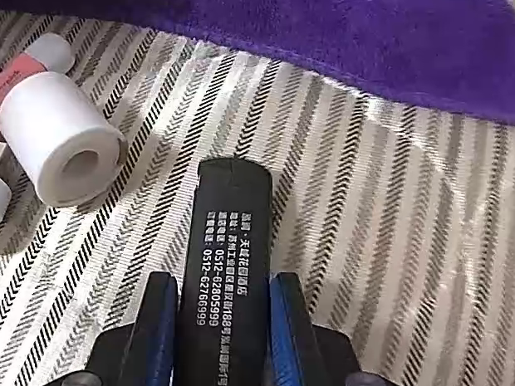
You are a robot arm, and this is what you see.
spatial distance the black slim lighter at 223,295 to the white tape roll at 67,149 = 5.7 cm
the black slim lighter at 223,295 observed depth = 11.4 cm
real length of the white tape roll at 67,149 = 4.1 cm
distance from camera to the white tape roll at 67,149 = 13.3 cm
